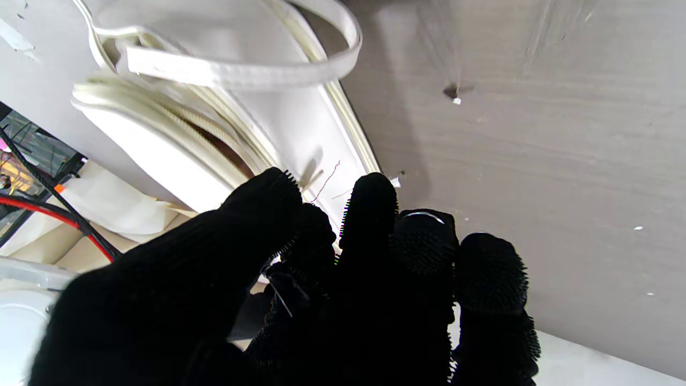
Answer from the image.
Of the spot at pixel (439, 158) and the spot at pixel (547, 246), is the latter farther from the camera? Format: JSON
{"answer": true}

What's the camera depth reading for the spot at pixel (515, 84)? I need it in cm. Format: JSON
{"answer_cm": 14.9}

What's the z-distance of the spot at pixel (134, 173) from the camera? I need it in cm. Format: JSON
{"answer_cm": 79.4}

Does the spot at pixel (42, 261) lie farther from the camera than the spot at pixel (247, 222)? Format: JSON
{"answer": true}

